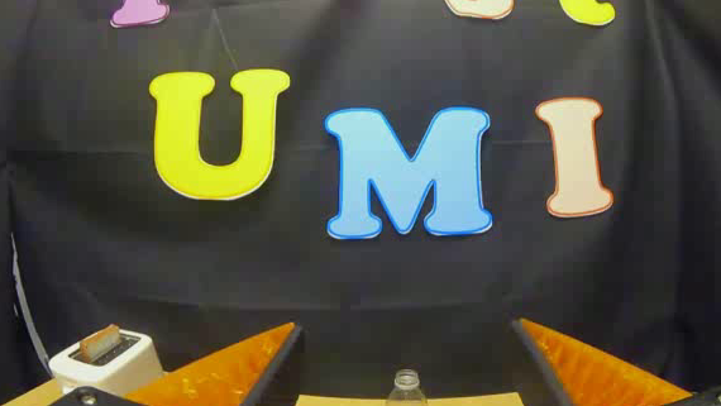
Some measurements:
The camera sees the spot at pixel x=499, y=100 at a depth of 80cm.
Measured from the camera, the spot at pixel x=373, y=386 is 82cm away.
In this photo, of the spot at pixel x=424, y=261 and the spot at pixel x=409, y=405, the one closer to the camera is the spot at pixel x=409, y=405.
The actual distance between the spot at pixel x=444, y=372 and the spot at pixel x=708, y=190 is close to 72cm.
